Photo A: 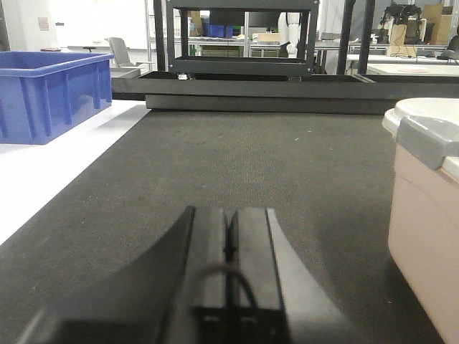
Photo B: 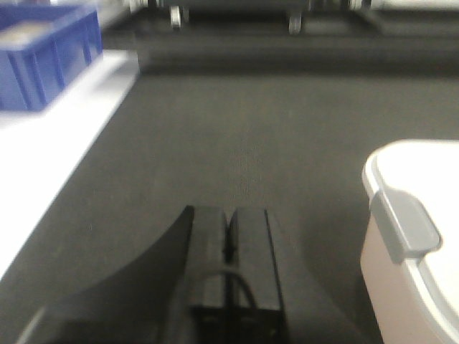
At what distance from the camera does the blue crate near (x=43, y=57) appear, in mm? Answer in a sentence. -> The blue crate near (x=43, y=57) sits 761 mm from the camera.
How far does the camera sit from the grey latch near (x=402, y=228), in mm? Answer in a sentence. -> The grey latch near (x=402, y=228) lies at roughly 253 mm from the camera.
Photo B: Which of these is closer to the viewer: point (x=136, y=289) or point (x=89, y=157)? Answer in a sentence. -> Measured from the camera, the closer of point (x=136, y=289) and point (x=89, y=157) is point (x=136, y=289).
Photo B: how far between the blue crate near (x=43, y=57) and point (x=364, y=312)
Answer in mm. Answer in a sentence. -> The distance separating the blue crate near (x=43, y=57) and point (x=364, y=312) is roughly 757 mm.
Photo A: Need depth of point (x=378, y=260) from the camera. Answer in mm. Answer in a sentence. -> Point (x=378, y=260) lies at roughly 356 mm from the camera.
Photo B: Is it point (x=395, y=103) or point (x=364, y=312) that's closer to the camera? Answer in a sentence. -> In the depth comparison of point (x=395, y=103) and point (x=364, y=312), the closer one is point (x=364, y=312).
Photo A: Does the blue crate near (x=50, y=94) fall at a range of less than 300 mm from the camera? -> No
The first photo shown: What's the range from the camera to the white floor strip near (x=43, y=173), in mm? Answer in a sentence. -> The white floor strip near (x=43, y=173) sits 594 mm from the camera.
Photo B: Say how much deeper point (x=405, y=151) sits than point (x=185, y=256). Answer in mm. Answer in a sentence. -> Measured from the camera, point (x=405, y=151) sits behind point (x=185, y=256) by 252 mm.
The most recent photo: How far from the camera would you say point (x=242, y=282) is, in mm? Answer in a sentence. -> The distance from the camera to point (x=242, y=282) is 78 mm.
